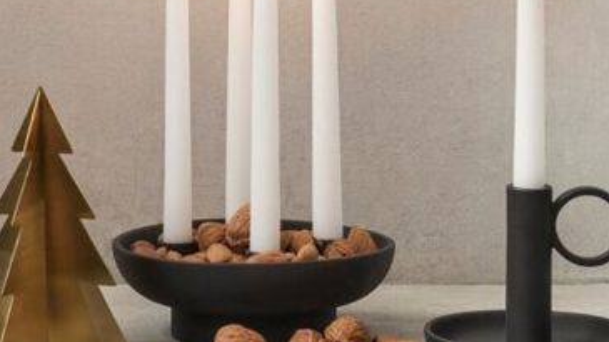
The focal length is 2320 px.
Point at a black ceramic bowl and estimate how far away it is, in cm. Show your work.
Pixel: (251, 289)
Edge pixels: (125, 281), (376, 284)
Size in pixels = √((376 − 125)² + (284 − 281)²) = 251 px
True size ≈ 17.9 cm
Depth = focal length × true size ÷ size in pixels = 2320 × 17.9 ÷ 251 = 165.5 cm
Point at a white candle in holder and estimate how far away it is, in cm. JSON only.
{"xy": [528, 25], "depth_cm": 164.2}
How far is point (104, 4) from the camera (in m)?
1.941
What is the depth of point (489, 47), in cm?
193.6
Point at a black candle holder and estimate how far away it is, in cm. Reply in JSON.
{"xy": [533, 301], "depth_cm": 163.3}
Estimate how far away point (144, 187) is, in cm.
192.8
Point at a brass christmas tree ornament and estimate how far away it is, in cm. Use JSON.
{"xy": [47, 264], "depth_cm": 166.6}
